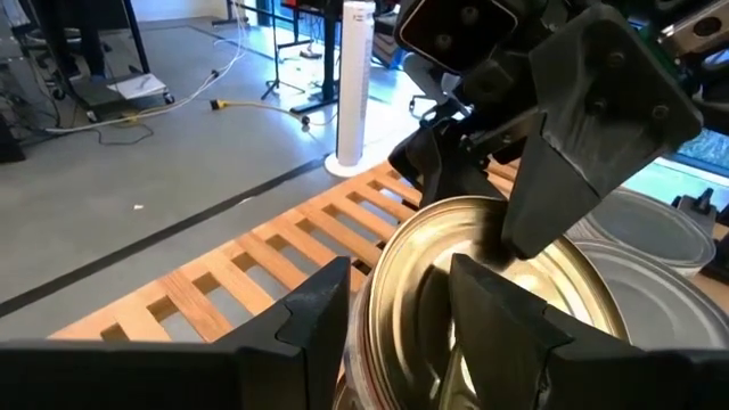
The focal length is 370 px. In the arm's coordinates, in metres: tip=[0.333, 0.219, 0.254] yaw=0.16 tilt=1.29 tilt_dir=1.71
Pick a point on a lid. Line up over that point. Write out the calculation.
Lid: at (453, 227)
Spot straight below the gripper: (400, 277)
Gap right in the picture ~ 0.018 m
Gap up in the picture ~ 0.020 m
Picture right, in the arm's axes = (cos(yaw), sin(yaw)) = (cos(0.16), sin(0.16)) = (0.987, 0.159)
Picture up, in the arm's axes = (-sin(yaw), cos(yaw)) = (-0.159, 0.987)
Move = gap right * picture right + gap up * picture up = 0.018 * (0.987, 0.159) + 0.020 * (-0.159, 0.987) = (0.015, 0.023) m
Goal = tip + move = (0.333, 0.219) + (0.015, 0.023) = (0.348, 0.242) m
Distance to move = sqrt(0.015**2 + 0.023**2) = 0.027 m
Already lined up (within 0.02 m)? 0.027 >= 0.02, so no
